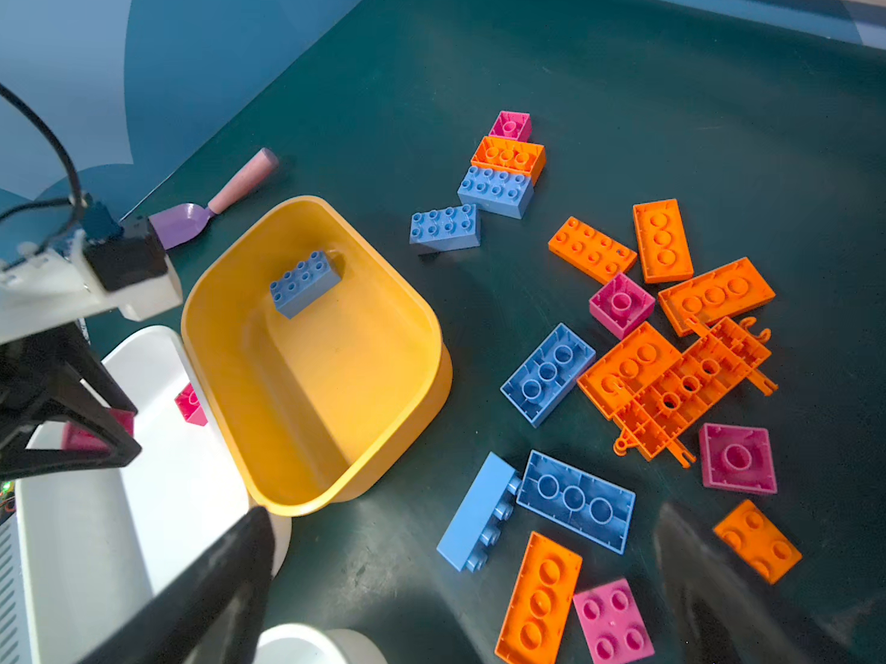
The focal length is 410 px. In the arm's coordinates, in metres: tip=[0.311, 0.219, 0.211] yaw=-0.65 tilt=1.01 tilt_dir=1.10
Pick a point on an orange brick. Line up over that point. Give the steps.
Orange brick: pixel (551, 567)
Going straight down, the gripper lands at: (535, 535)
Gap right in the picture ≈ 0.007 m
Gap up in the picture ≈ -0.016 m
Picture right, in the arm's axes = (cos(yaw), sin(yaw)) = (cos(-0.65), sin(-0.65)) = (0.796, -0.605)
Picture up, in the arm's axes = (-sin(yaw), cos(yaw)) = (0.605, 0.796)
Move = gap right × picture right + gap up × picture up = 0.007 × (0.796, -0.605) + (-0.016) × (0.605, 0.796) = (-0.004, -0.017) m
New position = tip + move = (0.311, 0.219) + (-0.004, -0.017) = (0.307, 0.202) m
Length of the move = √((-0.004)² + (-0.017)²) = 0.017 m
Lined up before the move (within 0.02 m)? 0.017 < 0.02, so yes
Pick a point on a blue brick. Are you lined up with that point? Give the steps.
Blue brick: pixel (570, 497)
Going straight down, the gripper lands at: (535, 535)
Gap right in the picture ≈ 0.024 m
Gap up in the picture ≈ 0.020 m
Picture right, in the arm's axes = (cos(yaw), sin(yaw)) = (cos(-0.65), sin(-0.65)) = (0.796, -0.605)
Picture up, in the arm's axes = (-sin(yaw), cos(yaw)) = (0.605, 0.796)
Move = gap right × picture right + gap up × picture up = 0.024 × (0.796, -0.605) + 0.020 × (0.605, 0.796) = (0.031, 0.001) m
New position = tip + move = (0.311, 0.219) + (0.031, 0.001) = (0.342, 0.220) m
Length of the move = √(0.031² + 0.001²) = 0.031 m
Lined up (within 0.02 m)? 0.031 ≥ 0.02, so no
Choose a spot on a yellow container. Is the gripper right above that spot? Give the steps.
Yellow container: pixel (326, 389)
Going straight down, the gripper lands at: (535, 535)
Gap right in the picture ≈ -0.172 m
Gap up in the picture ≈ 0.107 m
Picture right, in the arm's axes = (cos(yaw), sin(yaw)) = (cos(-0.65), sin(-0.65)) = (0.796, -0.605)
Picture up, in the arm's axes = (-sin(yaw), cos(yaw)) = (0.605, 0.796)
Move = gap right × picture right + gap up × picture up = -0.172 × (0.796, -0.605) + 0.107 × (0.605, 0.796) = (-0.072, 0.189) m
New position = tip + move = (0.311, 0.219) + (-0.072, 0.189) = (0.239, 0.408) m
Length of the move = √((-0.072)² + 0.189²) = 0.202 m
Lined up (within 0.02 m)? 0.202 ≥ 0.02, so no
